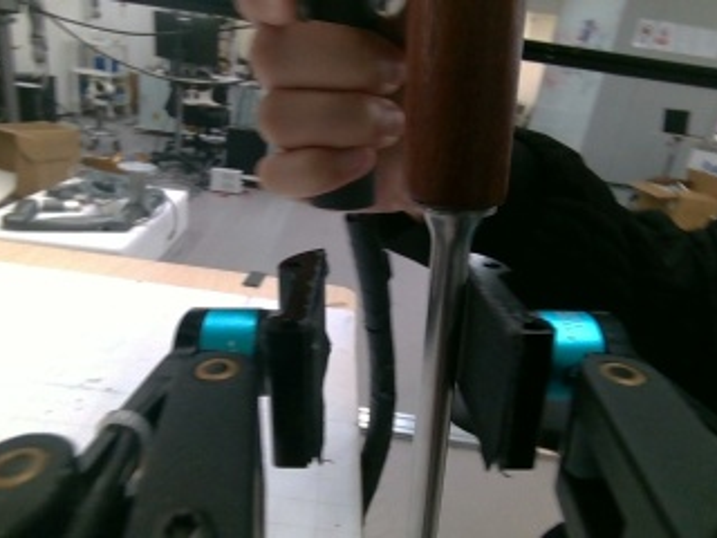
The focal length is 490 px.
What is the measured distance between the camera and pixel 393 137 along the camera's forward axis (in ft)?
0.528

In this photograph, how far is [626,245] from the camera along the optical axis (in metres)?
0.273

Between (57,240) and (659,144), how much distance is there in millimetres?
4654

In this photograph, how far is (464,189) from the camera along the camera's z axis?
7.9cm

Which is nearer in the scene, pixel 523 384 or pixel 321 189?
pixel 523 384

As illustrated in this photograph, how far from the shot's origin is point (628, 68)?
1.020 meters

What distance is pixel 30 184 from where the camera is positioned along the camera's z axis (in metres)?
2.209

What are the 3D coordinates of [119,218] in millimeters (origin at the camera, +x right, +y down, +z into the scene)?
(-941, -199, 1878)

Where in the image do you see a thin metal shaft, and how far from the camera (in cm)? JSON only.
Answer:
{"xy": [442, 370], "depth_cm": 9.4}

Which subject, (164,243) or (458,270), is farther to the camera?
(164,243)

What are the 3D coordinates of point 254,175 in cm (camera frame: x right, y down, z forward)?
(-75.2, -67.0, 348.2)

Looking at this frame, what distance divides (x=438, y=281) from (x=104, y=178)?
2.641m

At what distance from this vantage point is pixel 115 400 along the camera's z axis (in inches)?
14.12

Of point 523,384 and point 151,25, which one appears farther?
point 151,25

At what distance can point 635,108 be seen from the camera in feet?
14.056

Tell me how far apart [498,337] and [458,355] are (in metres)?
0.016

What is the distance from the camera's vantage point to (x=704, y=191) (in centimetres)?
410.4
